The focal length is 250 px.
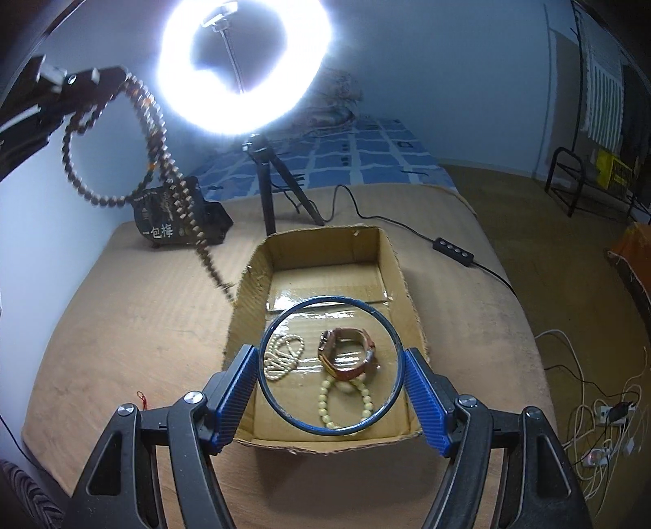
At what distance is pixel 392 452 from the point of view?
0.189 meters

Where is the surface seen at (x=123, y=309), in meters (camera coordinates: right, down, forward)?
(-0.389, 0.051, 0.357)

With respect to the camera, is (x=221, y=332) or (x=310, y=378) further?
(x=221, y=332)

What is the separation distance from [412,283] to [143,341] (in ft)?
1.357

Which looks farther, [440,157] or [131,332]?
[440,157]

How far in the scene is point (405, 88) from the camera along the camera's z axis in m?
1.103

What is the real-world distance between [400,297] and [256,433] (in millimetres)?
205

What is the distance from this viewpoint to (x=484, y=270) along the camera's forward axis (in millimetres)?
329

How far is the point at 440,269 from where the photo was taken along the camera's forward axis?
1.112 feet

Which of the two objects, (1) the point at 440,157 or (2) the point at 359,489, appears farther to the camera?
(1) the point at 440,157

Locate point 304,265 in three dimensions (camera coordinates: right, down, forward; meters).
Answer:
(-0.033, -0.026, 0.361)

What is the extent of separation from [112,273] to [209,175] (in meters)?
0.553

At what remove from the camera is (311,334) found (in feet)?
0.935

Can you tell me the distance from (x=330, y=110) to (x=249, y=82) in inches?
31.70

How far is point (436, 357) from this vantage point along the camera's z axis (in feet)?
0.823

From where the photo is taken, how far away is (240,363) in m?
0.094

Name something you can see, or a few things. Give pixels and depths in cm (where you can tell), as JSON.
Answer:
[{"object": "watch", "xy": [346, 354], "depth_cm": 26.3}, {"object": "blue bangle", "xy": [281, 407]}, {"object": "cardboard box", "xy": [390, 276], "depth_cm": 29.7}]

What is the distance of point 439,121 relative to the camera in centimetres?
123.3
